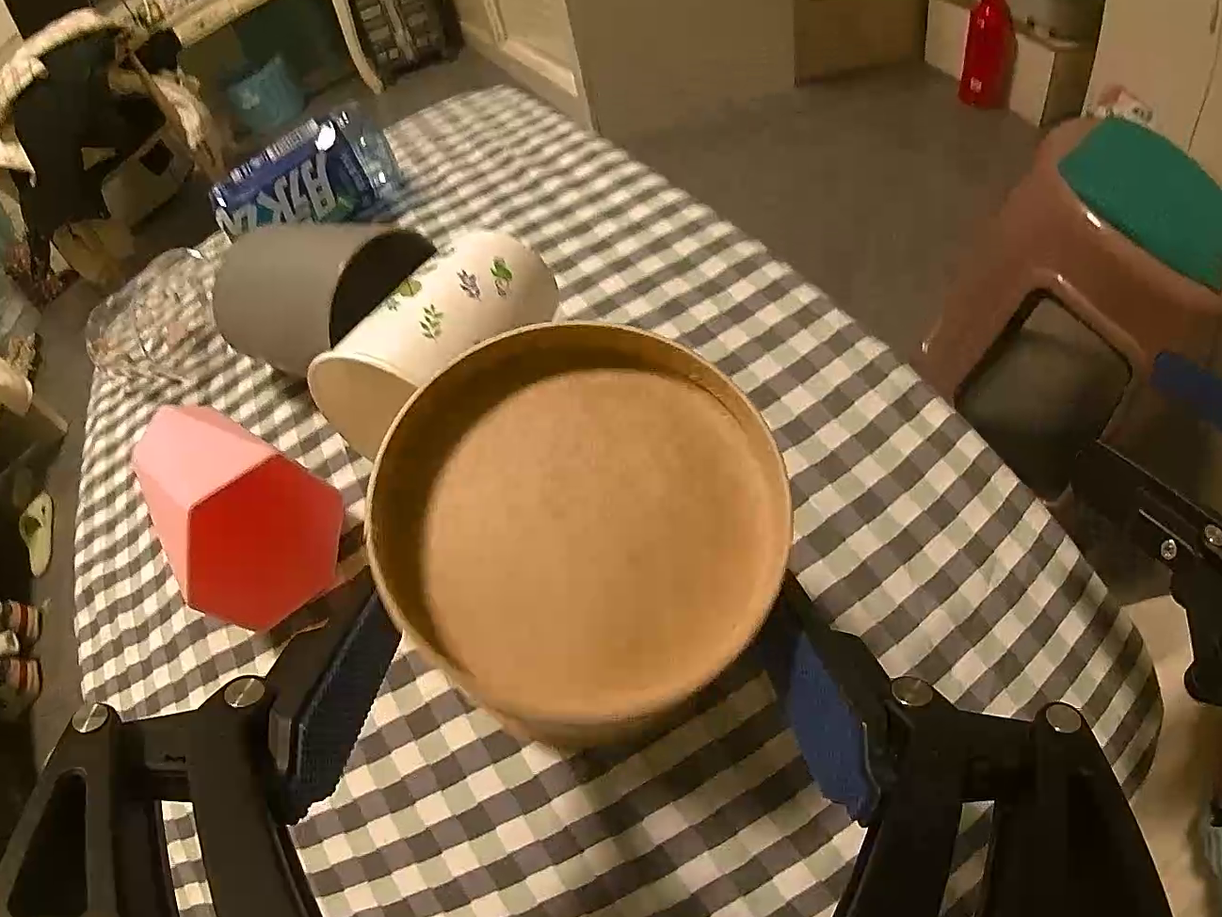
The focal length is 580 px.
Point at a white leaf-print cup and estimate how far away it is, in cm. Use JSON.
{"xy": [438, 337], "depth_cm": 17.1}
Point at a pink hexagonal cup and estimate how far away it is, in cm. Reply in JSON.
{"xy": [240, 516], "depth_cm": 15.9}
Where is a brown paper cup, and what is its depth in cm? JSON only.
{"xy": [588, 525], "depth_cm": 10.1}
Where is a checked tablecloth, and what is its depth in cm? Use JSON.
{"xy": [692, 864], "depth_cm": 12.8}
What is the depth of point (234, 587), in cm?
16.3
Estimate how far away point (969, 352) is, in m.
0.492
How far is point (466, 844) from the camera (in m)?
0.142
